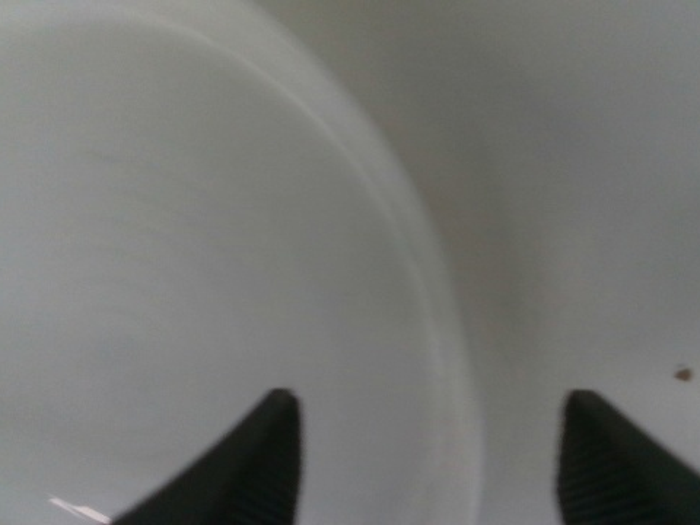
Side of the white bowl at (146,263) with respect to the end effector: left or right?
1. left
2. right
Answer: 1
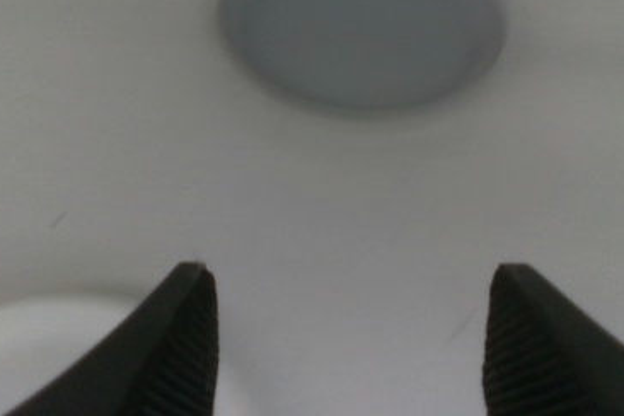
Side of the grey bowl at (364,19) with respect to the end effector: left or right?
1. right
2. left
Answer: 1
